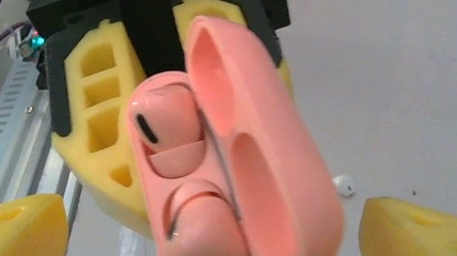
My fingers reach the pink case at (279,184) once I move 11 millimetres right, 24 millimetres up and 16 millimetres back.
